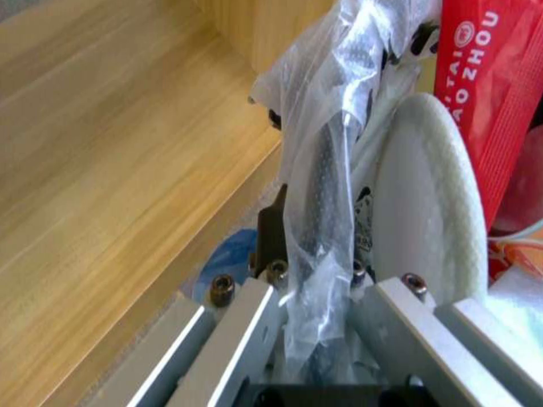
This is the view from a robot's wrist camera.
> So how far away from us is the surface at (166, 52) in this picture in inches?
16.7 in.
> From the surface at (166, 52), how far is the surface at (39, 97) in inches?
6.8 in.
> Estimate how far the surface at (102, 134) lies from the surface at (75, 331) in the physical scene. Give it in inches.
7.3 in.
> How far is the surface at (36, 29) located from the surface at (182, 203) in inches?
11.7 in.
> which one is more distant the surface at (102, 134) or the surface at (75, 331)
The surface at (102, 134).
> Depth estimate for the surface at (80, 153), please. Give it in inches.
13.9 in.
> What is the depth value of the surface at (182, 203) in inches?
14.0 in.
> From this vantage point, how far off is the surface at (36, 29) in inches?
15.6 in.
